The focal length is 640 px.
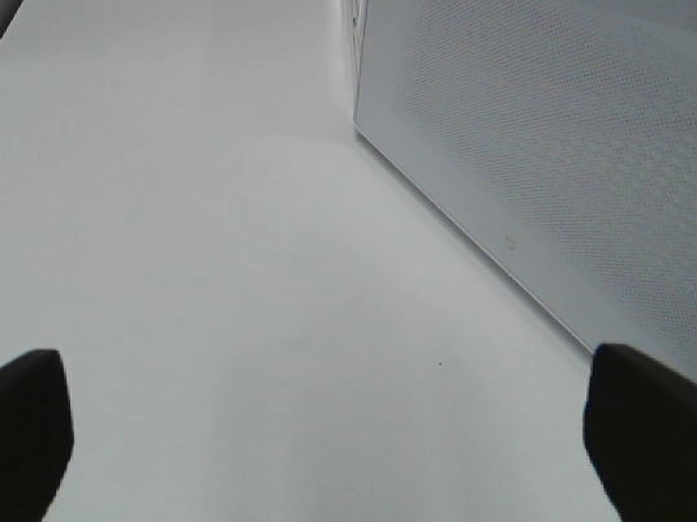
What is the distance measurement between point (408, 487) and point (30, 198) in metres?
0.343

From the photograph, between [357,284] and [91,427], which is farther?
[357,284]

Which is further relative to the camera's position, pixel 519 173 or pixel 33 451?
pixel 519 173

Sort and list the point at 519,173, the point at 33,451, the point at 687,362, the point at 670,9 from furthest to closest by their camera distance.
the point at 519,173 > the point at 687,362 > the point at 670,9 > the point at 33,451

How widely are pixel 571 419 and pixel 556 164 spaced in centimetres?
15.1

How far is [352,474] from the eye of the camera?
1.197ft

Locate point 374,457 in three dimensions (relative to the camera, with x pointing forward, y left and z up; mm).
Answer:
(372, -15, -111)

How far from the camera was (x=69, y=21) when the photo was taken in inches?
24.84

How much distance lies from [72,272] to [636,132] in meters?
0.359

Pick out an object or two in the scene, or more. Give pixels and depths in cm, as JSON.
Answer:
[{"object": "open door", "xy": [567, 137], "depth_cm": 35.8}]

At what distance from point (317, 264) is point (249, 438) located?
13.2cm

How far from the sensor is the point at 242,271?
1.468 feet

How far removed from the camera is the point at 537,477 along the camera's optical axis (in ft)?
1.218

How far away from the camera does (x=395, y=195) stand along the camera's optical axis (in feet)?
1.649

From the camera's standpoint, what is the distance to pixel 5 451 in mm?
99

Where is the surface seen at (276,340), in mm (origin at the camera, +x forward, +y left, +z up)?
(415, 46, -51)

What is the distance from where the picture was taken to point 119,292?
17.00 inches

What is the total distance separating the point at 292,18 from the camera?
2.144 feet
